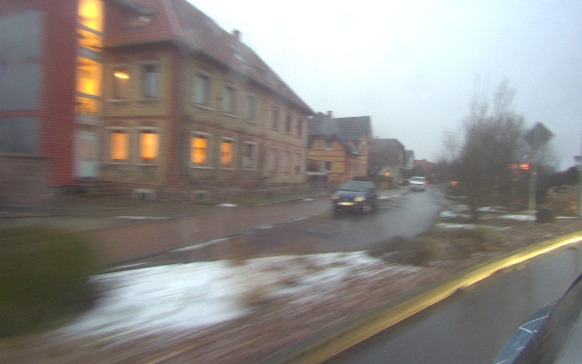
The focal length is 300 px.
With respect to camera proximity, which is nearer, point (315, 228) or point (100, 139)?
point (315, 228)

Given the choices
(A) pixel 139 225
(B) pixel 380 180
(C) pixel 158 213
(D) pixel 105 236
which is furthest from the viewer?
(B) pixel 380 180

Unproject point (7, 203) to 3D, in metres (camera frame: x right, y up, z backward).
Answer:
(-8.77, -0.74, -9.44)

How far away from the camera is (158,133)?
1403 centimetres

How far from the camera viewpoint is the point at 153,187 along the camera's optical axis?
553 inches

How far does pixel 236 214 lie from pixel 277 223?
1.91 m

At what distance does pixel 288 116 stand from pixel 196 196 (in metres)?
12.3

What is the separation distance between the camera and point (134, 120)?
1448cm

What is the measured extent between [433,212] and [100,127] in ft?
56.2

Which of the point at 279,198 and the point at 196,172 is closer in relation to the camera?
the point at 196,172

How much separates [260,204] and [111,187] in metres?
7.32

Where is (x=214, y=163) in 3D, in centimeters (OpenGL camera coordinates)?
(-394, 79, -1633)

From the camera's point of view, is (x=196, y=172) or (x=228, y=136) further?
(x=228, y=136)

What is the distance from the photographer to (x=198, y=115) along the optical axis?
15.1m

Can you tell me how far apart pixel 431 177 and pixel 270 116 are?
1275 centimetres

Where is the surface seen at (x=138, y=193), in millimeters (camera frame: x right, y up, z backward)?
(-7111, -703, -14402)

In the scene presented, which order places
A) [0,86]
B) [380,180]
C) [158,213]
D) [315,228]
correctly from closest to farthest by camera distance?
[315,228] < [158,213] < [0,86] < [380,180]

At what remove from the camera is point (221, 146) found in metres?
16.9

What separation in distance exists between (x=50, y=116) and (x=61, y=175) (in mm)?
2465

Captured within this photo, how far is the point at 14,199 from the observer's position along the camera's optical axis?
9.41 m

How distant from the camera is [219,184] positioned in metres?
16.8

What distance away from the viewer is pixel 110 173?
15.1 meters

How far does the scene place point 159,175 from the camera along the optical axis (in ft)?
46.0
